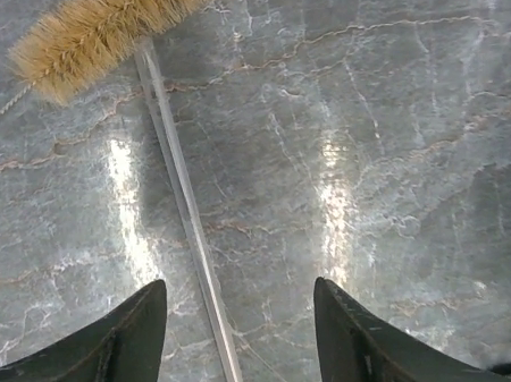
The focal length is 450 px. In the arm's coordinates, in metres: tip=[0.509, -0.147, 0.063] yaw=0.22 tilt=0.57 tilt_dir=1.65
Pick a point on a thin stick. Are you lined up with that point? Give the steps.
Thin stick: pixel (145, 59)
Where the gripper would land: (231, 241)
Gap right in the image ≈ -0.031 m
Gap up in the image ≈ 0.075 m
Image right, in the arm's axes = (cos(yaw), sin(yaw)) = (cos(0.22), sin(0.22)) = (0.976, 0.218)
Image up, in the arm's axes = (-sin(yaw), cos(yaw)) = (-0.218, 0.976)
Move = gap right × image right + gap up × image up = -0.031 × (0.976, 0.218) + 0.075 × (-0.218, 0.976) = (-0.047, 0.066) m
Target = tip + move = (0.509, -0.147) + (-0.047, 0.066) = (0.462, -0.081) m
Length of the move = √((-0.047)² + 0.066²) = 0.081 m
Lined up (within 0.02 m)? 0.081 ≥ 0.02, so no
